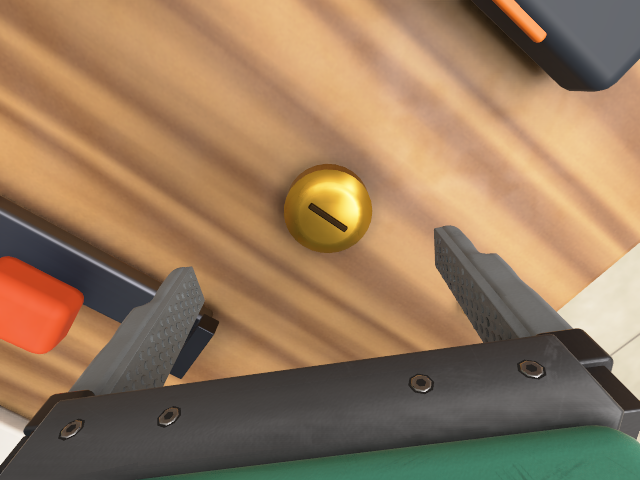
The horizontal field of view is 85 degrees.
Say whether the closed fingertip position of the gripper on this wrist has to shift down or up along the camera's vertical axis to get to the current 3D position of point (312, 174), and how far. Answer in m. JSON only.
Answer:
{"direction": "up", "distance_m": 0.051}

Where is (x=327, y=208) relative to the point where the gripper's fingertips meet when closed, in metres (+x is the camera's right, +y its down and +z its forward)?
(0.007, -0.031, 0.050)

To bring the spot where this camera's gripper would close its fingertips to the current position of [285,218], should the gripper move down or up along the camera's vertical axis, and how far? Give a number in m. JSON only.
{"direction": "up", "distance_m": 0.026}

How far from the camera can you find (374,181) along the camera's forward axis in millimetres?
230

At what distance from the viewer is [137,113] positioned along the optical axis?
213 millimetres

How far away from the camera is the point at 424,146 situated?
0.724 ft

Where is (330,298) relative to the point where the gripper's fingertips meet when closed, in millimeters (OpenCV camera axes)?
(11, 33, 103)

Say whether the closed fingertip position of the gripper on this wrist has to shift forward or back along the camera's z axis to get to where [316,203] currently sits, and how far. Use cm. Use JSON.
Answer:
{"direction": "forward", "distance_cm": 4.9}

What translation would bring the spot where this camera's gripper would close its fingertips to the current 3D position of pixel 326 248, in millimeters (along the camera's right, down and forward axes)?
(7, -6, 63)

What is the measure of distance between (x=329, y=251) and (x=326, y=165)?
0.06m

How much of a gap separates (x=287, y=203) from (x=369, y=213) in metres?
0.05

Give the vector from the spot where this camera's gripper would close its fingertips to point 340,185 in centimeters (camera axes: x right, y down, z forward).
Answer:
(1.5, -4.4, 4.5)

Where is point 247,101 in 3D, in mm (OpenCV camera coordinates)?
(-43, -83, 210)

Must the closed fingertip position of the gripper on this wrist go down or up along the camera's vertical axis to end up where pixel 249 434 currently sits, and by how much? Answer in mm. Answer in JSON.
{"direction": "down", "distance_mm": 23}

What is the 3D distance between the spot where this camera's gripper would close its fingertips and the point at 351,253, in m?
0.09

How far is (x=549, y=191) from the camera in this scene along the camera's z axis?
232 mm

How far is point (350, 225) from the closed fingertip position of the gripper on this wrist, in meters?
0.06

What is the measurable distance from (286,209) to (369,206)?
5.2cm

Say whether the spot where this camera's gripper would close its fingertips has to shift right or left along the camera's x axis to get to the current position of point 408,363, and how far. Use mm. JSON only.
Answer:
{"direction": "right", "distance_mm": 21}

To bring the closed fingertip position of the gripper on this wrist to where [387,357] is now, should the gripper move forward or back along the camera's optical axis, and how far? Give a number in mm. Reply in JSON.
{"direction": "back", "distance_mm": 89}
